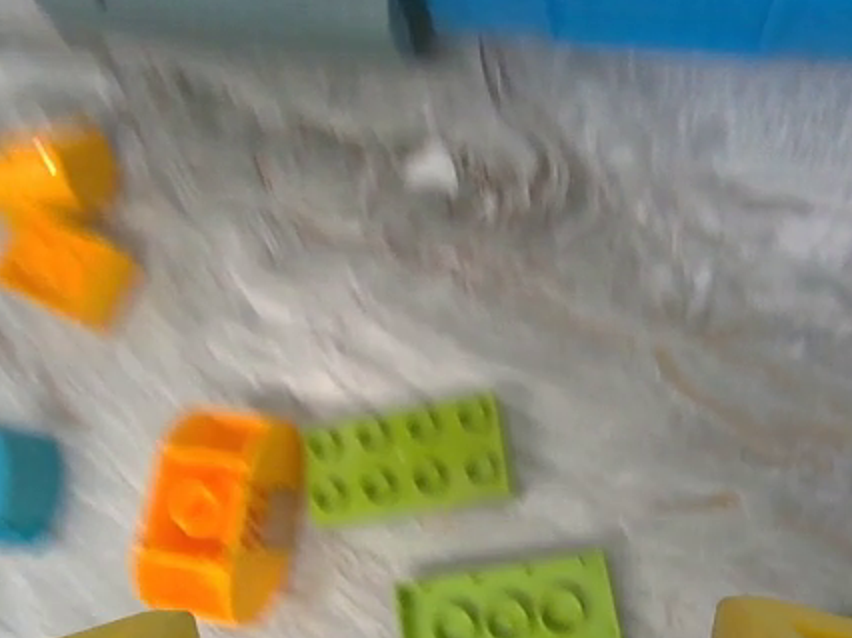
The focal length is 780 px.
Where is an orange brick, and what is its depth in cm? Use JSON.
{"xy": [217, 515], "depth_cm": 22.7}
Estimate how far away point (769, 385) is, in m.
0.237
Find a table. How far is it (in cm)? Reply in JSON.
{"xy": [767, 305], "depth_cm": 24.4}
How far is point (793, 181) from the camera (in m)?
0.254
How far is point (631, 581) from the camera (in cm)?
23.1
